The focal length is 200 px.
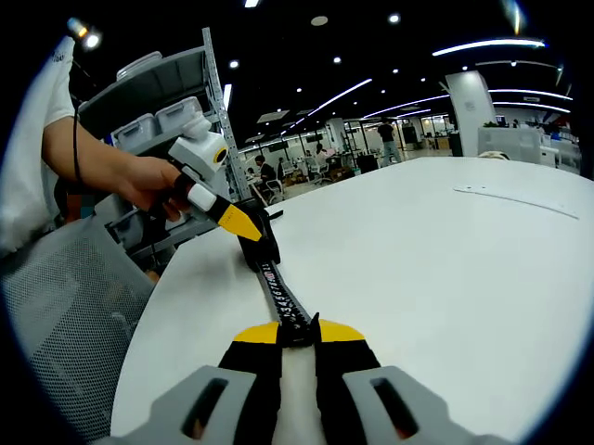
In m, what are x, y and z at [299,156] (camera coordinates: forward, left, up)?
(5.357, 0.008, 2.088)

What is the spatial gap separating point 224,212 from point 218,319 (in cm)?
11.7

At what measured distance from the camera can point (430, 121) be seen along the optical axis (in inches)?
168.22

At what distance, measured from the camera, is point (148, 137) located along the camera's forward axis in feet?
2.720

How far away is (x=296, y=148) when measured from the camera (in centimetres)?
530.9

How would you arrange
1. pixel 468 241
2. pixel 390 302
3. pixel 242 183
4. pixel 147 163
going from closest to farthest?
pixel 390 302, pixel 468 241, pixel 147 163, pixel 242 183

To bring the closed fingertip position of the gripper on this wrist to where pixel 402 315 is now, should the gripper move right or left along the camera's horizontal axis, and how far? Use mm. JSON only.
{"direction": "right", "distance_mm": 68}

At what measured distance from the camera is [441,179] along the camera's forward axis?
0.391m

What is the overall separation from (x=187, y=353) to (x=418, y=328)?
18.2 centimetres

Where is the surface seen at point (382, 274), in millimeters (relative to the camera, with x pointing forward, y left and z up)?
(164, -76, -42)

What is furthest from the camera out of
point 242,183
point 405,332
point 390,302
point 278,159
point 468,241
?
point 278,159

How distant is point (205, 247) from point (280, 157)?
17.541ft

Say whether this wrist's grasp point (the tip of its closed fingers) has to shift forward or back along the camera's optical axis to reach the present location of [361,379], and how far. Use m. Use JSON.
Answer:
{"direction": "back", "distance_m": 0.077}

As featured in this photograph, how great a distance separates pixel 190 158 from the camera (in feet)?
0.707

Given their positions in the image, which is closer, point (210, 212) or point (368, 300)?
point (368, 300)

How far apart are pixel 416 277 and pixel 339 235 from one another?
0.139 m

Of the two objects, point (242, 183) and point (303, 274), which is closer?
point (303, 274)

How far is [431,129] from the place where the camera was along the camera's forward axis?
434.0cm

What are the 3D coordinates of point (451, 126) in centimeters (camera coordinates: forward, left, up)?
(365.2, -422.3, 285.3)

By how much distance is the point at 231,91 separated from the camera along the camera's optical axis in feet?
9.217

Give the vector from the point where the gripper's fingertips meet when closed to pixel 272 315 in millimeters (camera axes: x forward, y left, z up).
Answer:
(30, 27, -13)

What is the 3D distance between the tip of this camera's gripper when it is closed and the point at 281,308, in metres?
0.020

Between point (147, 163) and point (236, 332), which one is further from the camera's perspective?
point (147, 163)

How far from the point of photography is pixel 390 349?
3.70 inches

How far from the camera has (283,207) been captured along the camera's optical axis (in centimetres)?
54.4

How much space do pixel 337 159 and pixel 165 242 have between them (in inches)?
181.03

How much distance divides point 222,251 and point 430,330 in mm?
343
